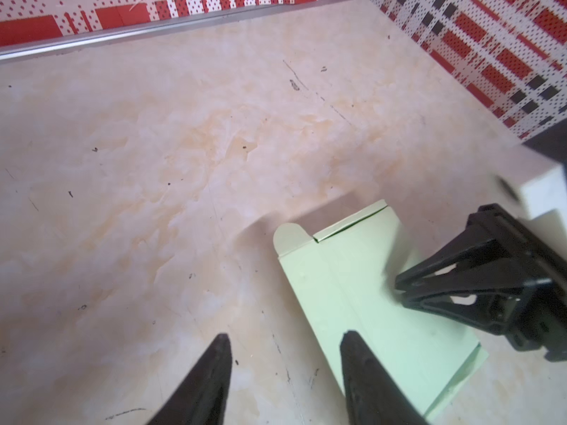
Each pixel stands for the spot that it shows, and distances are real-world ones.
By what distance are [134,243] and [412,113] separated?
44.8 centimetres

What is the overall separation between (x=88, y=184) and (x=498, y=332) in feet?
1.203

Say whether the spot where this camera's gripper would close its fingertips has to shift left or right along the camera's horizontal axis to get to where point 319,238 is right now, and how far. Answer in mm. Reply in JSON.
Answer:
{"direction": "right", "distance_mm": 32}

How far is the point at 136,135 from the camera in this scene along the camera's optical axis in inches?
10.13

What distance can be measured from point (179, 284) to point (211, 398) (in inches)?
6.06

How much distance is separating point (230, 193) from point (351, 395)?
8.13 inches

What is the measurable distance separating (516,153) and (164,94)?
33.3 centimetres

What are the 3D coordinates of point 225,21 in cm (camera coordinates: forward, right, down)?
(38.3, -9.2, -28.7)

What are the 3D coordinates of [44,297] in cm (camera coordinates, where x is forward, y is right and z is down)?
(18.3, -17.8, 5.9)

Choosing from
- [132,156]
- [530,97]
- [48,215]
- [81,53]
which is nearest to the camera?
[48,215]

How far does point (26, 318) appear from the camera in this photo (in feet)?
0.576

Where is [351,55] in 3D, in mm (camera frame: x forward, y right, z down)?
(436, 125, -269)

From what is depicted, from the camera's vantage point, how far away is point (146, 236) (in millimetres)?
219

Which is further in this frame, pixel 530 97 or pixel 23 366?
pixel 530 97

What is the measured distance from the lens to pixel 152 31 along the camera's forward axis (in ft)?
1.115

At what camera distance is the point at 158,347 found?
0.188 m

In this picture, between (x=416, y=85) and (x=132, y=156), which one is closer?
(x=132, y=156)

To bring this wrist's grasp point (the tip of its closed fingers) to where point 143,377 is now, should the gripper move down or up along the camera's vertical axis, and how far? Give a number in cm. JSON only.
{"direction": "down", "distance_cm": 6.3}

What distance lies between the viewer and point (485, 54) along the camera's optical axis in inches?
19.87

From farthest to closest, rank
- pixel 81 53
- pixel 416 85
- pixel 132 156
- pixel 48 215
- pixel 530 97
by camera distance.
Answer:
pixel 530 97 → pixel 416 85 → pixel 81 53 → pixel 132 156 → pixel 48 215

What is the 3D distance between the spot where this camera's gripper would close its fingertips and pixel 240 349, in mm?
127

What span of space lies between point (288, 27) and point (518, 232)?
17.11 inches

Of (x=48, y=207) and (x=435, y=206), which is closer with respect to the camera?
(x=48, y=207)

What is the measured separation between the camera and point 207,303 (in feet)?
0.687

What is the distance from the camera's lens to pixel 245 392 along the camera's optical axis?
191mm

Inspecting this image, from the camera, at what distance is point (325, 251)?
21.2 centimetres

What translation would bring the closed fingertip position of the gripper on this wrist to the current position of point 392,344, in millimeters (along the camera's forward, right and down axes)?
(95, 85, 48)
